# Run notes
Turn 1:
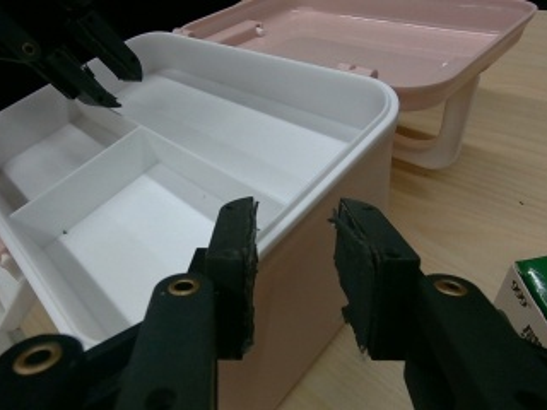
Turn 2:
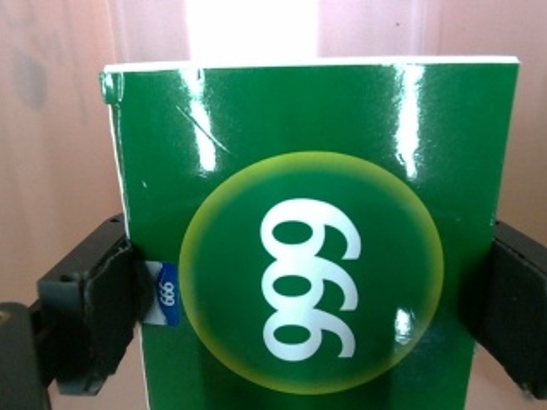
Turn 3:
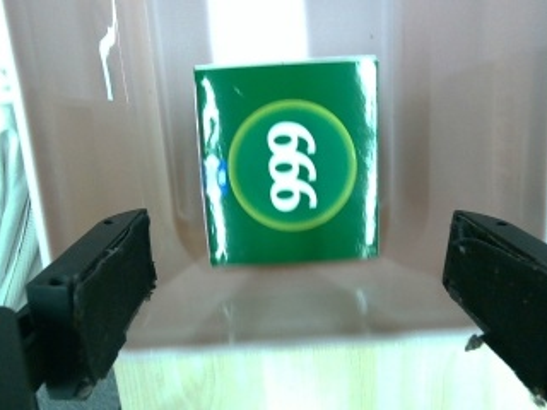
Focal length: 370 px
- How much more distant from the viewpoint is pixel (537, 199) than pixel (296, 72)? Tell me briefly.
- The gap is 11.8 cm.
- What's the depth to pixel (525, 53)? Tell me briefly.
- I'd say 22.5 cm.
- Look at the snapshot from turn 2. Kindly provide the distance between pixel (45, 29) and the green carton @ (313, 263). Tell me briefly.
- The distance is about 17.6 cm.
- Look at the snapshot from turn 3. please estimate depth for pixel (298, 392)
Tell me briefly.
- Roughly 26.8 cm.
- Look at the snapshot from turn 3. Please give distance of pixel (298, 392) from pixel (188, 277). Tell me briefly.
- About 11.7 cm, straight-line.
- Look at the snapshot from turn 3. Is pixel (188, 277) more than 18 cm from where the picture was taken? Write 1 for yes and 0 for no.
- 1
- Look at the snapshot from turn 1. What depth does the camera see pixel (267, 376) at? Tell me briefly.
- It's 17.0 cm away.
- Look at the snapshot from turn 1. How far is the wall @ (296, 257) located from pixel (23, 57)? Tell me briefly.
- roughly 15.7 cm
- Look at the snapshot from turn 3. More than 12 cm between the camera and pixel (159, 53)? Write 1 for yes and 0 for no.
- 1
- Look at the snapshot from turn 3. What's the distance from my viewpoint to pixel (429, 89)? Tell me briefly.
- Roughly 22.8 cm from the viewpoint.
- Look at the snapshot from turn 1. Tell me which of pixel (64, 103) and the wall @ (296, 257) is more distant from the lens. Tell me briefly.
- It would be pixel (64, 103).
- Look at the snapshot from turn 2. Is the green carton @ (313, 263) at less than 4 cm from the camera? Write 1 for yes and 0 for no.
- 0
